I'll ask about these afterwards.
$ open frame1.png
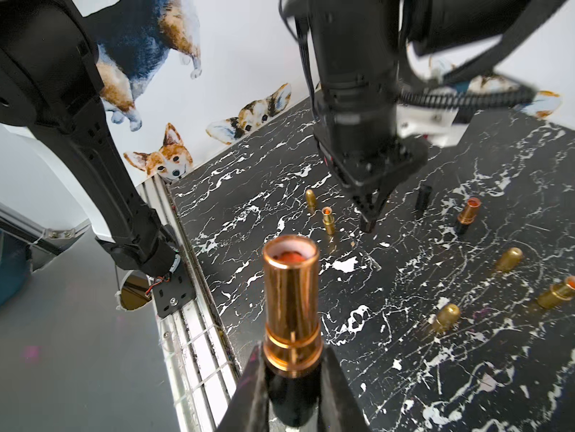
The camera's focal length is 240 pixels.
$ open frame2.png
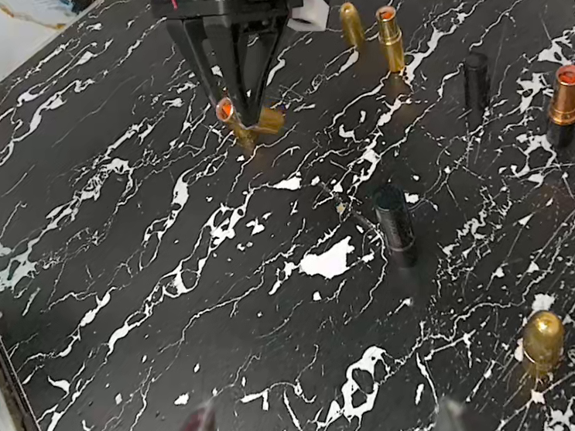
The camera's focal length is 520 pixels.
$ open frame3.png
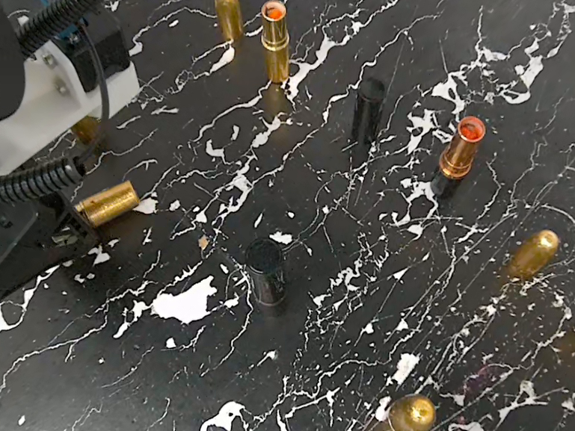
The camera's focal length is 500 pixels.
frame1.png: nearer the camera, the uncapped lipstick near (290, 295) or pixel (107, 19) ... uncapped lipstick near (290, 295)
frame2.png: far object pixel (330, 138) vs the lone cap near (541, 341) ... pixel (330, 138)
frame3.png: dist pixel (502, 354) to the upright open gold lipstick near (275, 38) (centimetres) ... 24.8
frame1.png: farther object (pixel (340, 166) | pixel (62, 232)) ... pixel (62, 232)
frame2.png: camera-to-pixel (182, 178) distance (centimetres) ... 47.3
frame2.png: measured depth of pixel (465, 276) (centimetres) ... 35.3
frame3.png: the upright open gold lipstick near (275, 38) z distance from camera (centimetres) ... 35.9
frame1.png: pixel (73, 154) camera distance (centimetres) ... 24.5
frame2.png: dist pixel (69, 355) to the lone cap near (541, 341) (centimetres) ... 33.8
